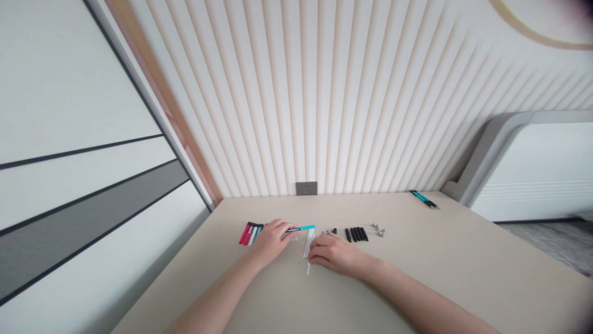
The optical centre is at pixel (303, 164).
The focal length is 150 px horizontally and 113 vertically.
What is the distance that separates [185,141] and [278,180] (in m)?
0.35

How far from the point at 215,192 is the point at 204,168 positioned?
15.7cm

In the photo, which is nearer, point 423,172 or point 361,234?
point 361,234

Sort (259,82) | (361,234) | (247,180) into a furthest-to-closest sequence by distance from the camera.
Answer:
(247,180) > (361,234) > (259,82)

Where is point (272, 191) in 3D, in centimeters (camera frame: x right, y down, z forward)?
(-13.2, 15.3, 62.3)

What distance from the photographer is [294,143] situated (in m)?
0.49

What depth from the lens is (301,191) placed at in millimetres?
613

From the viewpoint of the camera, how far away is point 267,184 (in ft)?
1.95

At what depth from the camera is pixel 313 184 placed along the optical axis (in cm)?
59.6

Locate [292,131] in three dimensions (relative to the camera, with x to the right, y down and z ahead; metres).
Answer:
(-0.036, -0.138, 0.469)

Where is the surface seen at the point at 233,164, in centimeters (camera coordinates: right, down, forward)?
(-25.5, -0.1, 53.2)

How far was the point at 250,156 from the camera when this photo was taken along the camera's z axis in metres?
0.52

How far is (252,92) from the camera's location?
1.299 feet

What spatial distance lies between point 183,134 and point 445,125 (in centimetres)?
84.6

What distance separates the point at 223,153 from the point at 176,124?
16.7 centimetres

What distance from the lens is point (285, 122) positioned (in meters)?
0.45

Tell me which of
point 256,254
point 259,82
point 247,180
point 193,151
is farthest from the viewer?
point 247,180

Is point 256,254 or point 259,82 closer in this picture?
point 256,254

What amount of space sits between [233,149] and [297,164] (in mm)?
230

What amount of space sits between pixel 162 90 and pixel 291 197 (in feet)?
1.95

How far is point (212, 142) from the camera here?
47.7cm

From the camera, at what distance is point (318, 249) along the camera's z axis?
1.093ft

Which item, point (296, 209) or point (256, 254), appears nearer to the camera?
point (256, 254)
